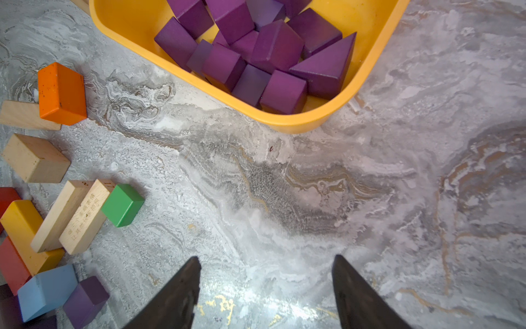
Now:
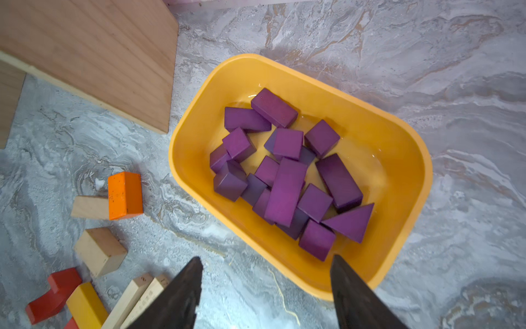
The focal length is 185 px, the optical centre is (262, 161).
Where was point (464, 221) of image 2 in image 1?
[473, 62]
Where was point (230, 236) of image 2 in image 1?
[186, 126]
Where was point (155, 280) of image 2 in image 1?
[97, 181]
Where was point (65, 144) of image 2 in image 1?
[1, 59]
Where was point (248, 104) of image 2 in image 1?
out of view
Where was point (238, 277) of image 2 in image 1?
[196, 170]
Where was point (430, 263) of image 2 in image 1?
[429, 118]
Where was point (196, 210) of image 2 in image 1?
[147, 105]
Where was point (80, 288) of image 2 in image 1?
[15, 204]
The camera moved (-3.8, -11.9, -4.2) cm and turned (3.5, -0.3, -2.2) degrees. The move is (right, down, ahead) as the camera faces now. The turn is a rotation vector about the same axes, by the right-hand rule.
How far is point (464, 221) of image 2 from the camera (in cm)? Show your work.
Match in image 1: (473, 62)
Lens distortion: small, but non-square pixels can throw off triangulation
Estimated depth ≈ 19.5 cm
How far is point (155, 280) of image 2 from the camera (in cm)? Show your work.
Match in image 1: (97, 181)
Lens distortion: small, but non-square pixels can throw off triangulation
Estimated depth ≈ 24.1 cm
